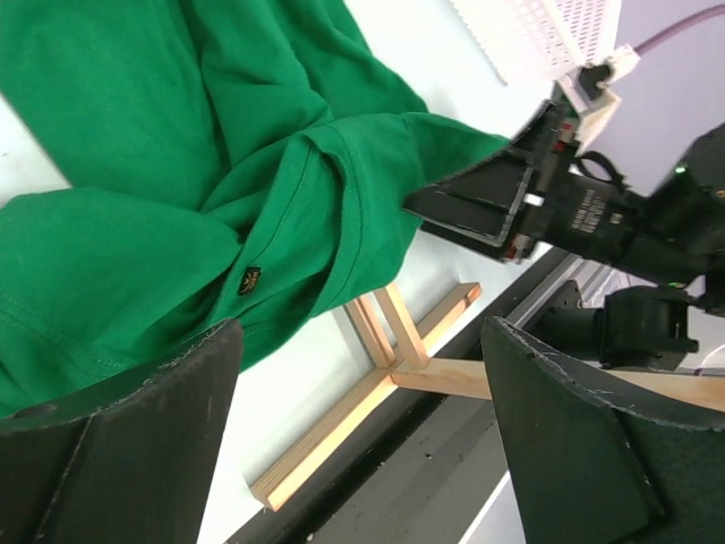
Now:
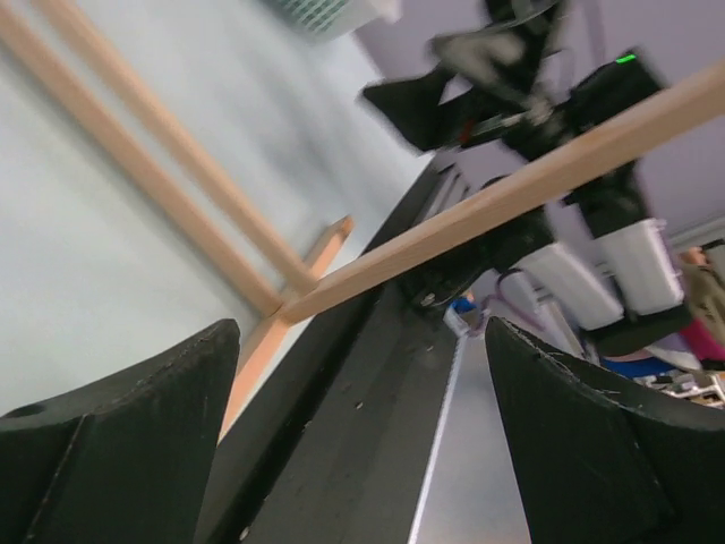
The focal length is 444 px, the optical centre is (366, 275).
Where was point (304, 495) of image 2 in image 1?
[361, 520]
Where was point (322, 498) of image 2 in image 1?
[374, 526]
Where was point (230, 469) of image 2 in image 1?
[315, 484]
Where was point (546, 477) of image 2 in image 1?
on the gripper
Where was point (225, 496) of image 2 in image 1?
[306, 503]
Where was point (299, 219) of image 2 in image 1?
[434, 274]
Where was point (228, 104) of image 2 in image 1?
hidden
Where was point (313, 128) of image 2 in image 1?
hidden
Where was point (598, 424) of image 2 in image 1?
on the gripper
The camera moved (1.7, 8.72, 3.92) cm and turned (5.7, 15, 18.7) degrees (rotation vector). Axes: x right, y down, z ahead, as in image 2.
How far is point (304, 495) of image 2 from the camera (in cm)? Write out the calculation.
Match in image 1: (361, 520)
Lens distortion: small
With the camera's turn undone = (361, 520) rotated by (-5.7, -15, -18.7) degrees = (334, 592)
Shift in y = 592 - 495 = 97 px
Pixels from centre = 592 - 275 = 317 px
Depth = (focal length × move down - pixels from centre × move ahead) / shift = (444 × 8.72 - 317 × 3.92) / 97 = (3871.68 - 1242.64) / 97 = 2629.04 / 97 = 27.1 cm
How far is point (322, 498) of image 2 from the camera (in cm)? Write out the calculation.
Match in image 1: (374, 526)
Lens distortion: small
With the camera's turn undone = (374, 526) rotated by (-5.7, -15, -18.7) degrees = (349, 591)
Shift in y = 591 - 498 = 93 px
Pixels from centre = 591 - 275 = 316 px
Depth = (focal length × move down - pixels from centre × move ahead) / shift = (444 × 8.72 - 316 × 3.92) / 93 = (3871.68 - 1238.72) / 93 = 2632.96 / 93 = 28.3 cm
